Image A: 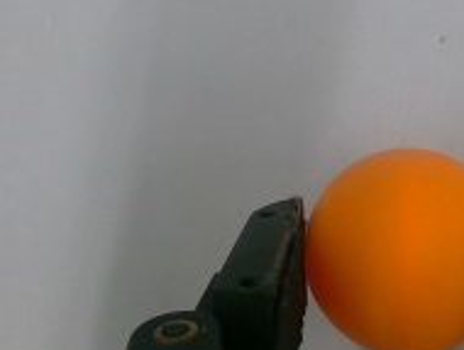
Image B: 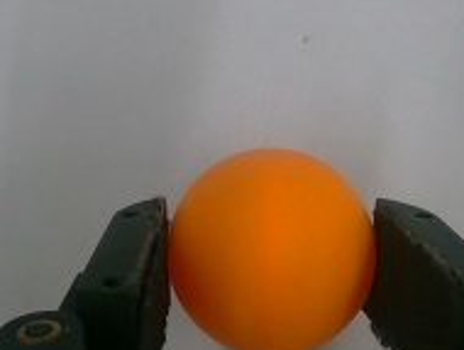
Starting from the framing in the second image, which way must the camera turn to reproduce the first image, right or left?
left
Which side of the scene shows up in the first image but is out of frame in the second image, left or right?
left
